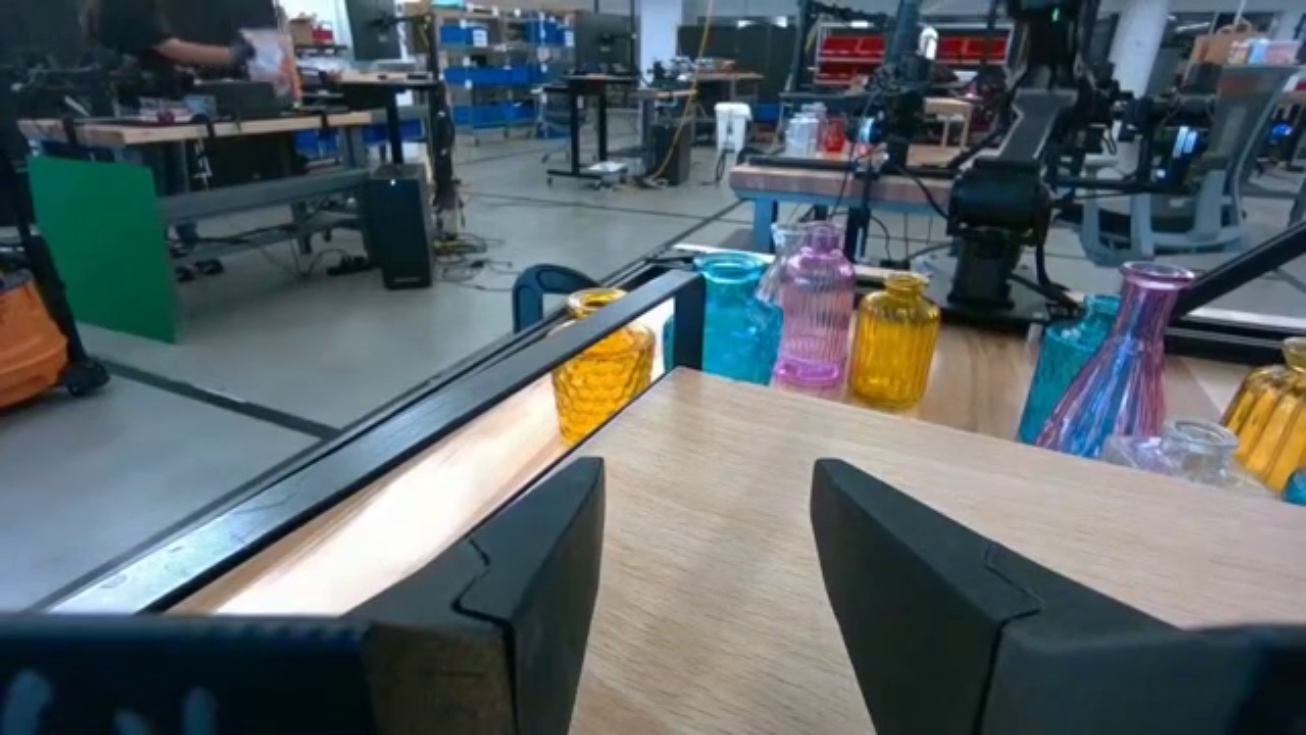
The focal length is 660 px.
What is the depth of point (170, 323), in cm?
282.5
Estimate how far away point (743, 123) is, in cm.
650.5
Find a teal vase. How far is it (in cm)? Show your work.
Location: (1072, 337)
Edges: (1024, 408), (1104, 294)
Span in the image = √((1104 − 1024)² + (408 − 294)²) = 139 px
Actual span ≈ 9.1 cm
Distance from the camera = focal length × actual span ÷ span in the image = 660 × 9.1 ÷ 139 = 43.2 cm
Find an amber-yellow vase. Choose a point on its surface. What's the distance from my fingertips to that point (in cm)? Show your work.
Where the fingertips would meet: at (718, 488), depth ≈ 11.0 cm
Amber-yellow vase: at (894, 337), depth ≈ 50.5 cm
Ahead = object depth − fingertip depth = 50.5 − 11.0 = 39.5 cm
Right of the fingertips ≈ 17.2 cm
Down from the fingertips ≈ -4.6 cm
Straight-line distance = √(ahead² + right² + down²) = √(39.5² + 17.2² + (-4.6)²) = 43.3 cm
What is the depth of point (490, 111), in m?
6.57
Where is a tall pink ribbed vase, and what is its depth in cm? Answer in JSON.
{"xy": [1113, 401], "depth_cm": 37.4}
